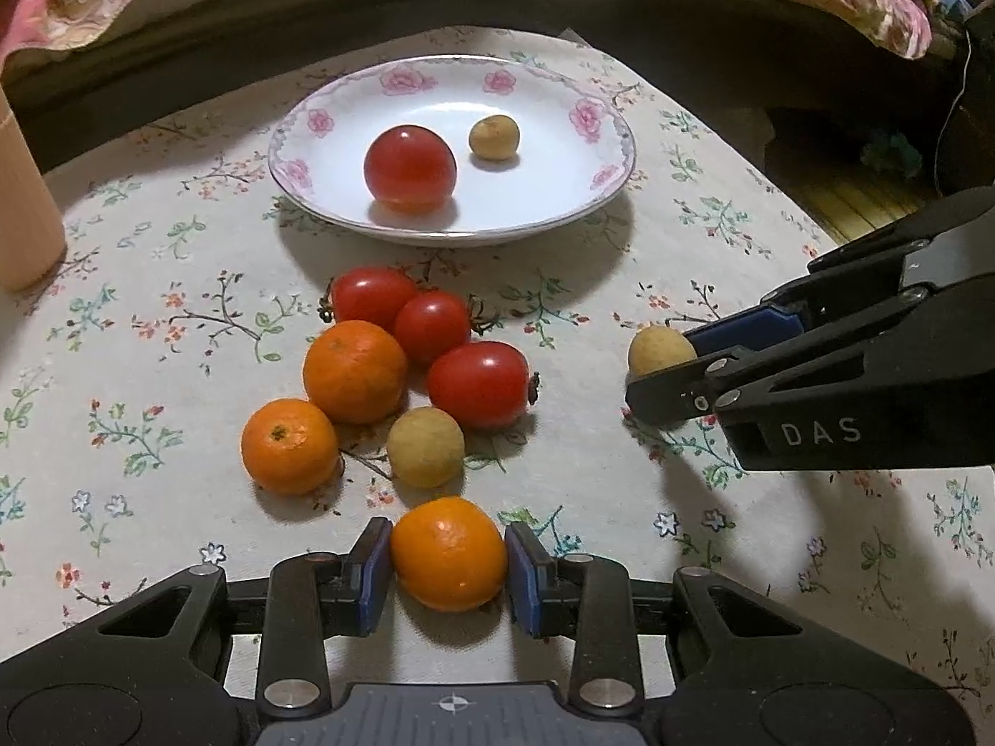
Estimate the true distance between the small tan longan located at (496, 136) and the small orange located at (448, 553). Answer in mm. Leave out the unit.
=> 216
ok so the small orange located at (448, 553) and the small tan longan located at (496, 136), which one is further away from the camera in this shot
=> small tan longan
Would you mind estimating how wide the small orange located at (448, 553) is, in mm? Leave out the unit.
=> 30
